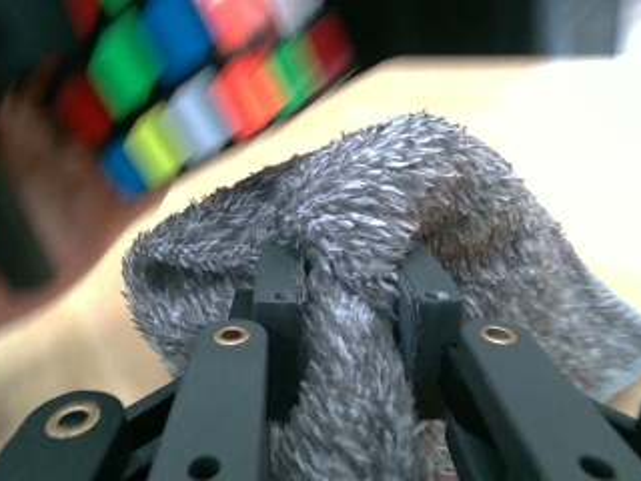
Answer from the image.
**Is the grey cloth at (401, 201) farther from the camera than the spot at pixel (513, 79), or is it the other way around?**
The spot at pixel (513, 79) is further away.

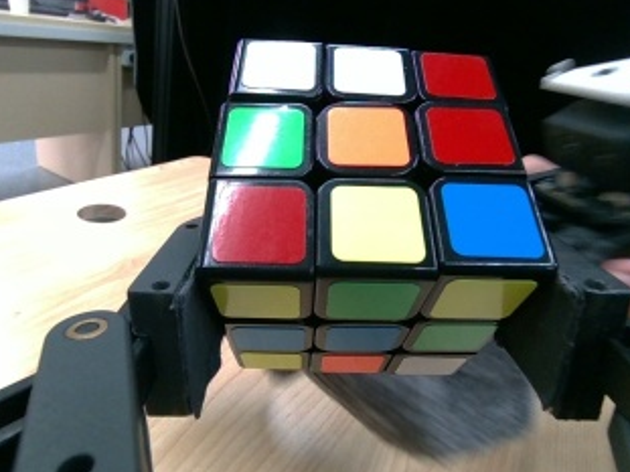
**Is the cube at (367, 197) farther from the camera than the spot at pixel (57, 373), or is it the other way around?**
The cube at (367, 197) is further away.

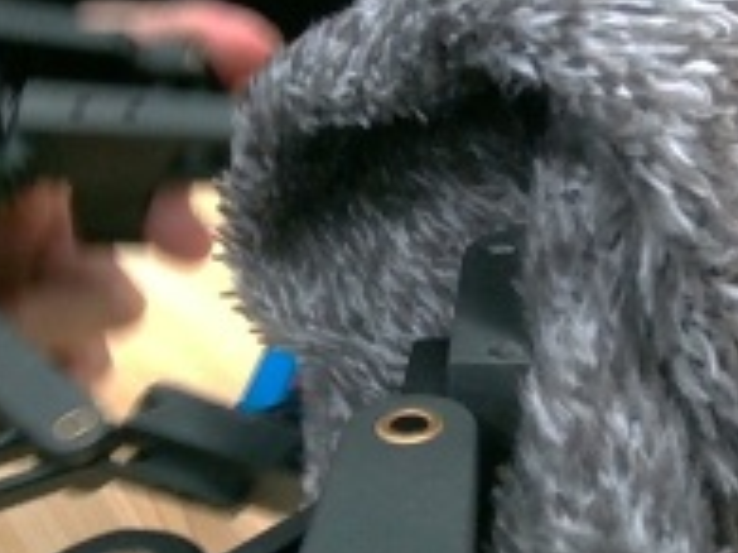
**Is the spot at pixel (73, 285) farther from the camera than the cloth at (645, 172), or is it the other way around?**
The spot at pixel (73, 285) is further away.

